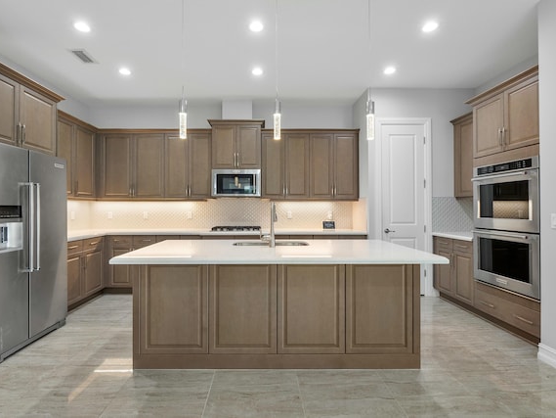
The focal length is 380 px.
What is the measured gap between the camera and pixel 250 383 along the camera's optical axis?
2.63 meters

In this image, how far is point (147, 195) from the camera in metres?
5.82

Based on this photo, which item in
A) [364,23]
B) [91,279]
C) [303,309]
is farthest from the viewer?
[91,279]

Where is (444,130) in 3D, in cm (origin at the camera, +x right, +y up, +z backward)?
(231, 109, -529)

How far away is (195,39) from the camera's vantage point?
3768 mm

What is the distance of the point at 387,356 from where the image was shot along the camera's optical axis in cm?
286

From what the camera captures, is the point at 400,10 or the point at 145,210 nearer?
the point at 400,10

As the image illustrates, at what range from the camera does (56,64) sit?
4.35m

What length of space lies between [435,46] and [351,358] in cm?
323

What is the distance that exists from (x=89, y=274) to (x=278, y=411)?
367cm

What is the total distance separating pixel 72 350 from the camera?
10.7ft

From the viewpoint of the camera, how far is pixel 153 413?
224 centimetres

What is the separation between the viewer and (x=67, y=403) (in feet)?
7.74

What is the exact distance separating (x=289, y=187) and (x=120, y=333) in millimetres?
3096

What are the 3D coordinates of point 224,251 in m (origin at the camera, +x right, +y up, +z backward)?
(-0.42, -0.33, -2.96)

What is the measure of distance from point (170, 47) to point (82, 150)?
7.61 ft

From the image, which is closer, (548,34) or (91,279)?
(548,34)

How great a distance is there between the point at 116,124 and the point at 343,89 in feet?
11.8

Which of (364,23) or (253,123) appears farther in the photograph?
(253,123)

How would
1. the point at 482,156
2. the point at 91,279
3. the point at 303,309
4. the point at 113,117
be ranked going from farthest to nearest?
the point at 113,117 → the point at 91,279 → the point at 482,156 → the point at 303,309

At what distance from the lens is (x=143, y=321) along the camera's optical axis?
283 cm

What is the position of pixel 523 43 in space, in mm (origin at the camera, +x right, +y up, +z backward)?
(2525, 1700, -3927)

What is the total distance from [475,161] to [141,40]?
377 cm
